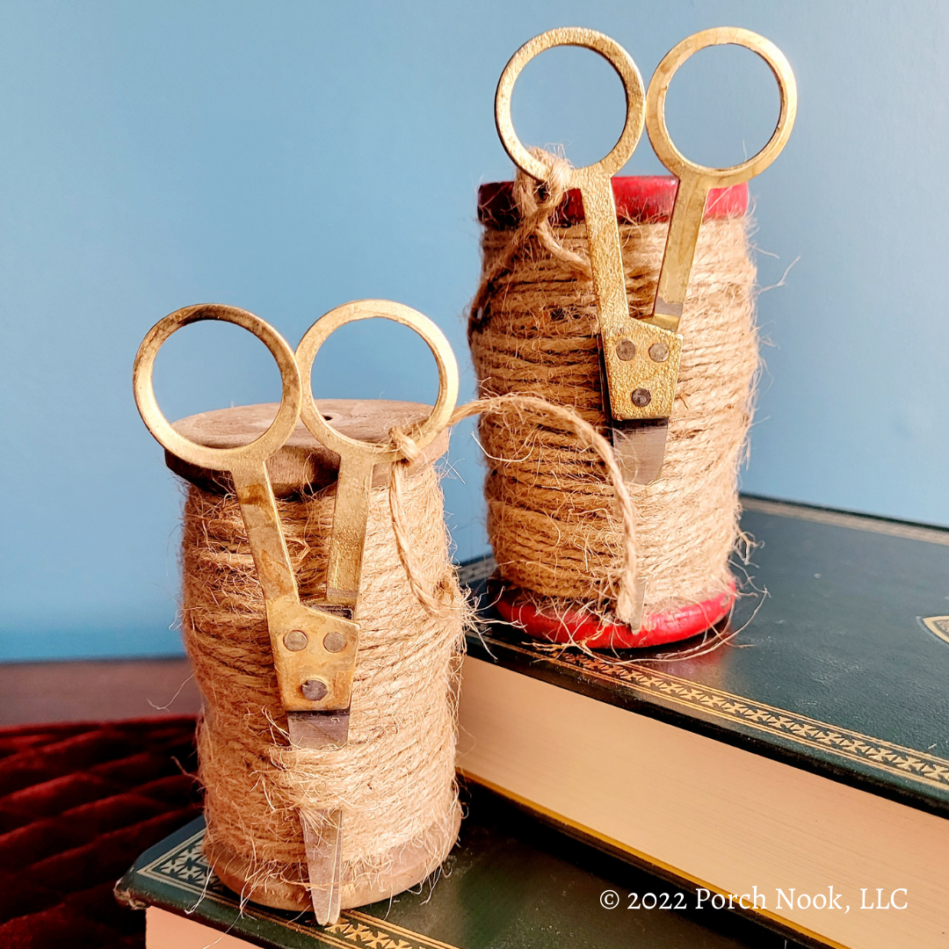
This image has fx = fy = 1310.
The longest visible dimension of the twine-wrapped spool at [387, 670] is 130 mm.
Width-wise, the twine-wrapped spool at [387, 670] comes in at 68 mm.
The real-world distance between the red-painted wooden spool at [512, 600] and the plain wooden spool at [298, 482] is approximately 115 mm.
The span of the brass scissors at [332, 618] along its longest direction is 143 mm.
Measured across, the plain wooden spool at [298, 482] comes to 72 mm.
